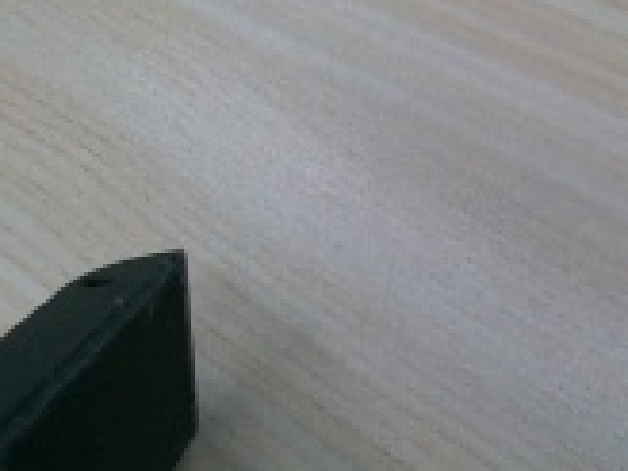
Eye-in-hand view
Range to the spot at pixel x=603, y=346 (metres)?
0.102 metres
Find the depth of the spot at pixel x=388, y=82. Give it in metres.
0.127 metres
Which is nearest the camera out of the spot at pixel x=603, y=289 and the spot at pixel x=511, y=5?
the spot at pixel x=603, y=289
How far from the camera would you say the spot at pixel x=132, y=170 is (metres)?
0.126 metres
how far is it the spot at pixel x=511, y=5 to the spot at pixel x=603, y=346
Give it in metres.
0.059 metres
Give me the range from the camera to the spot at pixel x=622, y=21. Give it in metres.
0.127 metres
